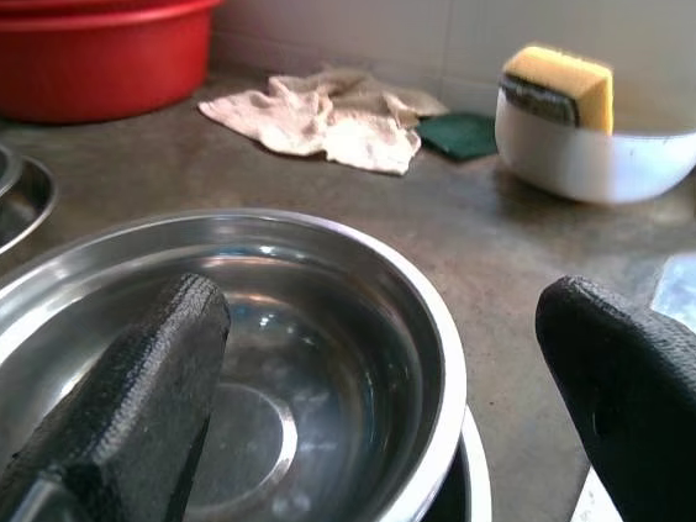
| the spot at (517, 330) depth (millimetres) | 237 |
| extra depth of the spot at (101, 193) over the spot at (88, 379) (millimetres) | 278 |
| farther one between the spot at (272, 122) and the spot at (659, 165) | spot at (272, 122) |
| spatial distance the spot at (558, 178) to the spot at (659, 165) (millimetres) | 56 |
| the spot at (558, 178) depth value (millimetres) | 327 |
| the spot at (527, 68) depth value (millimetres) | 310 |
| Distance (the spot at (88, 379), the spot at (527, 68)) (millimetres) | 315 |
